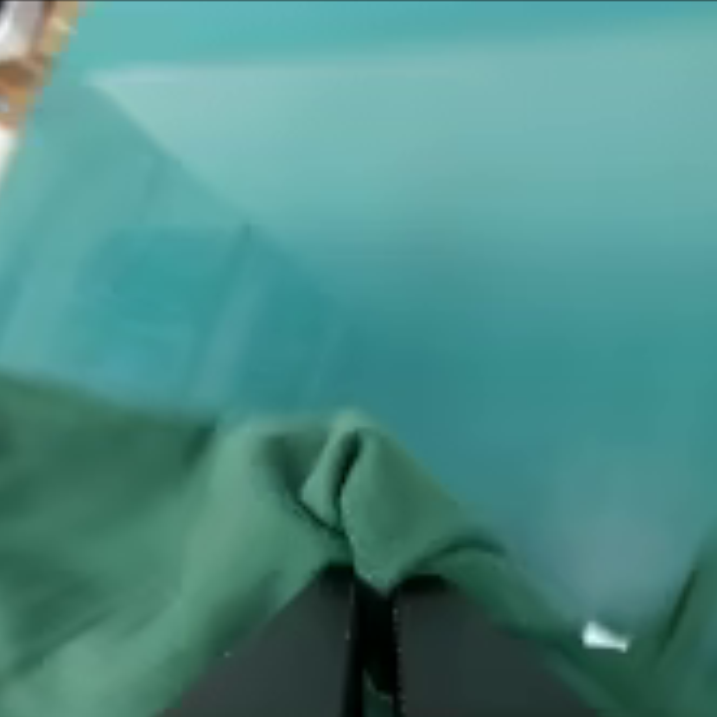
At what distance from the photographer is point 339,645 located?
0.513 ft

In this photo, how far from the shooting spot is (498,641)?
0.483ft

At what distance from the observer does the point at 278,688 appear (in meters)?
0.134

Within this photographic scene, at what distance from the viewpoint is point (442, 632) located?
0.159m

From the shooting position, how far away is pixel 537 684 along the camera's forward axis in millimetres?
133

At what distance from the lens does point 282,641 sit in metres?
0.155

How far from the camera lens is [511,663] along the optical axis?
0.141 m
